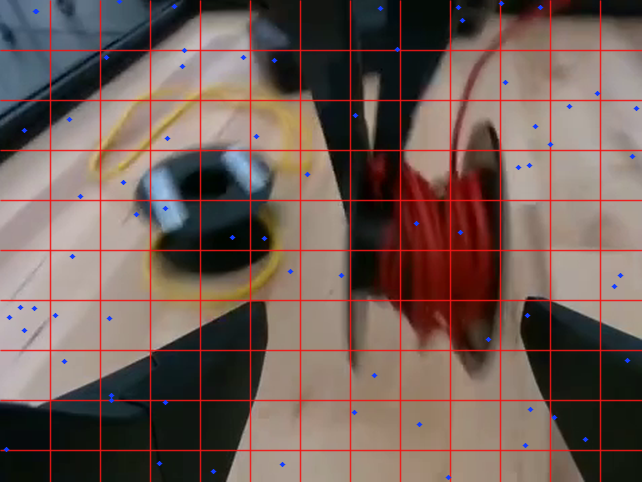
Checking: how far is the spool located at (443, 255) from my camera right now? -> 4.0 inches
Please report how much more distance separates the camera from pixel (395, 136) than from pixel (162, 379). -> 2.3 inches
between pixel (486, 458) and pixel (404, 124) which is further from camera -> pixel (486, 458)
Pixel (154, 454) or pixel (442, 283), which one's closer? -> pixel (154, 454)
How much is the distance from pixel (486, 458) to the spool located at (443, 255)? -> 3.5 inches
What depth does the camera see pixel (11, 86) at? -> 90.1 inches
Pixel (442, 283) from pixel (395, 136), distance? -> 1.9 inches
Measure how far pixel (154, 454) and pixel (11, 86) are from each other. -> 110.4 inches
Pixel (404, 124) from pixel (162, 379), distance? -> 3.6 inches
